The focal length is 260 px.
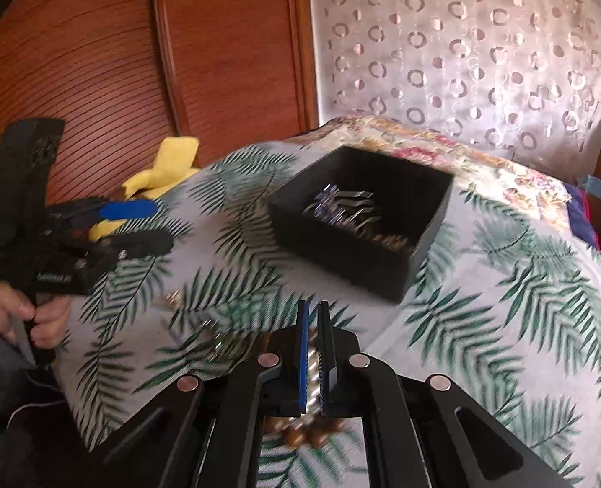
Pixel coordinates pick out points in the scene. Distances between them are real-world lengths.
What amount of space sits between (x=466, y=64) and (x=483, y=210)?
6.005ft

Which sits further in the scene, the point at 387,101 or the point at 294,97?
the point at 387,101

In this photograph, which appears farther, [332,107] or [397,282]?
[332,107]

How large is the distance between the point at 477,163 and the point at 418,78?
1058mm

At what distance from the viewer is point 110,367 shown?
0.161 m

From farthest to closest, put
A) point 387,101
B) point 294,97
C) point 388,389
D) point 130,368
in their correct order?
point 387,101, point 294,97, point 130,368, point 388,389

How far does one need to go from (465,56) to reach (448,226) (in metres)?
1.893

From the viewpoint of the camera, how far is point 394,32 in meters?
1.367

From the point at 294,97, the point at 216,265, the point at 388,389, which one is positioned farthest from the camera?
the point at 294,97

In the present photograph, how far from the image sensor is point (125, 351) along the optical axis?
17.3 cm

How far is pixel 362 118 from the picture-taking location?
129.3 cm

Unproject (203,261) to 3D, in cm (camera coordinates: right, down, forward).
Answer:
(-9.7, 1.7, 24.6)

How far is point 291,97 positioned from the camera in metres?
1.187

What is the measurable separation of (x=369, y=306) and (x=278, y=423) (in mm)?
108

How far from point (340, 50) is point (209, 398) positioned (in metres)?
2.378

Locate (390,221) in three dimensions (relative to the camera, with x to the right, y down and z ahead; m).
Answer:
(0.092, -0.023, 0.251)

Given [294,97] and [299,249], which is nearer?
[299,249]

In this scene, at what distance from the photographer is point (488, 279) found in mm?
182

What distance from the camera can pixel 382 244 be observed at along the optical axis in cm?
15.5

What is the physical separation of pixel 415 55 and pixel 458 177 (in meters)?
1.285

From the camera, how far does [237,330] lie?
18.5 centimetres

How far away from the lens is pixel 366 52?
161.2 cm

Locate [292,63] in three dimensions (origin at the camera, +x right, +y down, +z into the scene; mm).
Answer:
(-51, -920, 1080)
